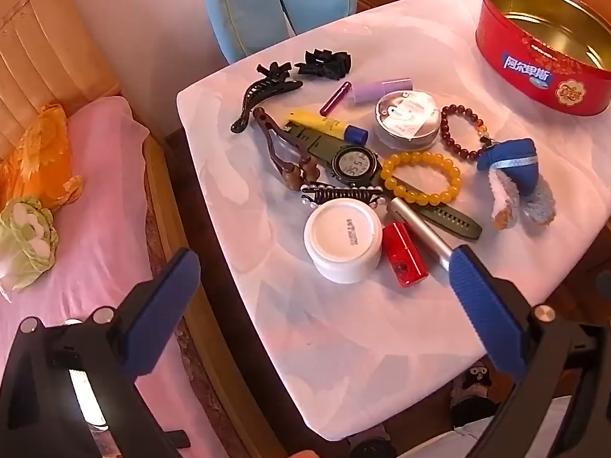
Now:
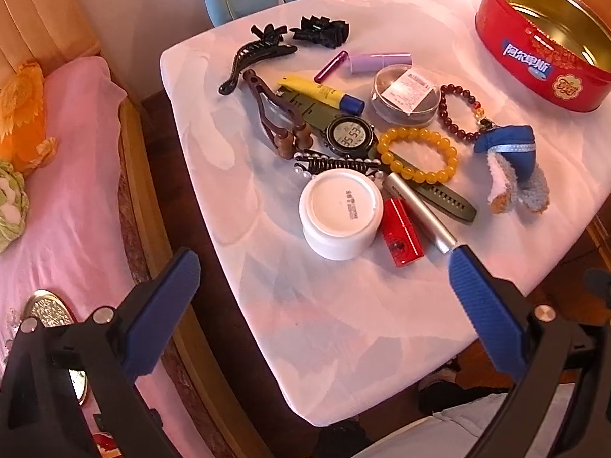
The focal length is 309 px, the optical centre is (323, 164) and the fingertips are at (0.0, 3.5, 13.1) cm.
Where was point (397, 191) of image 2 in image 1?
[401, 214]
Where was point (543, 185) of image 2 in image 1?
[548, 197]
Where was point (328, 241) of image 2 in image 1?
[332, 267]
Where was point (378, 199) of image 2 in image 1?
[377, 225]
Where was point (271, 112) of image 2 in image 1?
[280, 147]
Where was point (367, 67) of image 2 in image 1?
[369, 95]
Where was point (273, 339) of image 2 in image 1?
[287, 358]
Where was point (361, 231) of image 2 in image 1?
[361, 255]
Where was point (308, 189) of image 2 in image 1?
[311, 219]
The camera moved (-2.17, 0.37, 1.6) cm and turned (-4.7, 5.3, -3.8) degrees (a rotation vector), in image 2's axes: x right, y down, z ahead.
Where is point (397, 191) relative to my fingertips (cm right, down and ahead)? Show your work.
In image 1: (401, 214)
Lens distortion: small
Without the rotation = (401, 214) rotated by (4.7, -5.3, 3.8) degrees = (368, 192)
Parallax in x = 368 - 397 = -29 px
Pixels from centre = 368 - 323 = 45 px
Depth = (focal length * move right - pixels from centre * move ahead) / parallax = (309 * (-2.17) - 45 * 1.6) / (-29) = (-670.53 - 72) / (-29) = -742.53 / (-29) = 25.6 cm
Right of the camera ≈ 6.3 cm
Down from the camera ≈ 2.2 cm
Offset = (right, down, depth) - fingertips = (6.3, 2.2, 25.6) - (0.0, 3.5, 13.1) = (6.3, -1.3, 12.5) cm
Between the fingers? no
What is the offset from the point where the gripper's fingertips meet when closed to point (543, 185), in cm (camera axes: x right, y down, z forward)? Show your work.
In image 1: (548, 197)
Lens distortion: large, but it has little effect on this depth
Without the rotation = (548, 197) rotated by (4.7, -5.3, 3.8) degrees = (504, 183)
Parallax in x = 504 - 543 = -39 px
Pixels from centre = 504 - 323 = 181 px
Depth = (focal length * move right - pixels from centre * move ahead) / parallax = (309 * (-2.17) - 181 * 1.6) / (-39) = (-670.53 - 289.6) / (-39) = -960.13 / (-39) = 24.6 cm
Right of the camera ≈ 21.6 cm
Down from the camera ≈ 2.0 cm
Offset = (right, down, depth) - fingertips = (21.6, 2.0, 24.6) - (0.0, 3.5, 13.1) = (21.6, -1.5, 11.5) cm
Between the fingers? no
